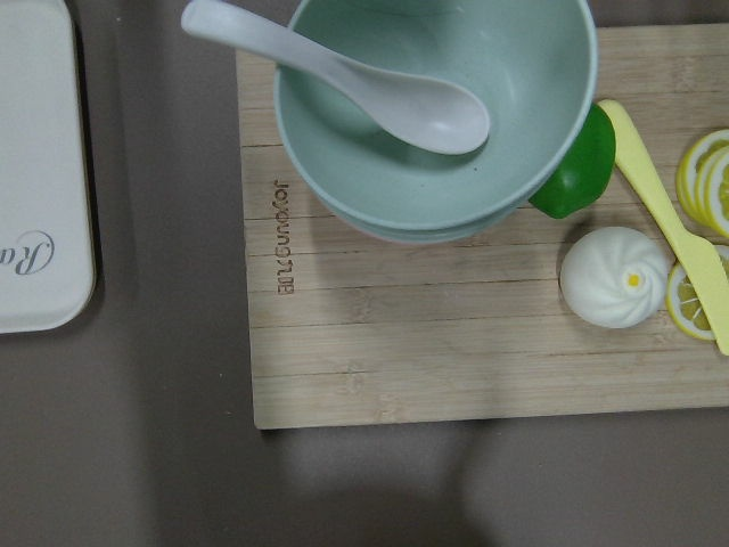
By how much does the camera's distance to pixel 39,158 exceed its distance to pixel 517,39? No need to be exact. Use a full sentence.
The extra depth of pixel 39,158 over pixel 517,39 is 9 cm.
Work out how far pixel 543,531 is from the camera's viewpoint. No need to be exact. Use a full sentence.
The scene depth at pixel 543,531 is 34 cm.
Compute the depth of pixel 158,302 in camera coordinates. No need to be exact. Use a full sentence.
Relative to the camera, pixel 158,302 sits at a depth of 34 cm.
